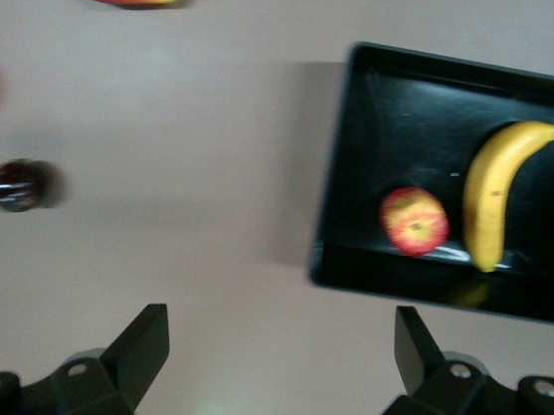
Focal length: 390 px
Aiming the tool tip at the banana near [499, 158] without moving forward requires 22.1 cm to the right and 6.3 cm up.
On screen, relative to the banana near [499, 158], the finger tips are lower.
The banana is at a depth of 41.7 cm.
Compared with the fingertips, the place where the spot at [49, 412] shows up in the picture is lower.
